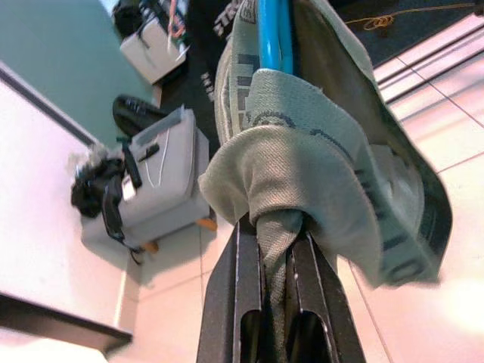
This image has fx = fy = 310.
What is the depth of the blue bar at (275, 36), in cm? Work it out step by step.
Actual span: about 1.2 cm
Edges: (258, 37), (291, 36)
Apparent span = sqrt((291 - 258)^2 + (37 - 36)^2) = 33 px
Distance from the camera = focal length * actual span / apparent span = 310 * 1.2 / 33 = 11.3 cm
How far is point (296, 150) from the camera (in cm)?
8.3
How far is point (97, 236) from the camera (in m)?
1.077
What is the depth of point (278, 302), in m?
0.076
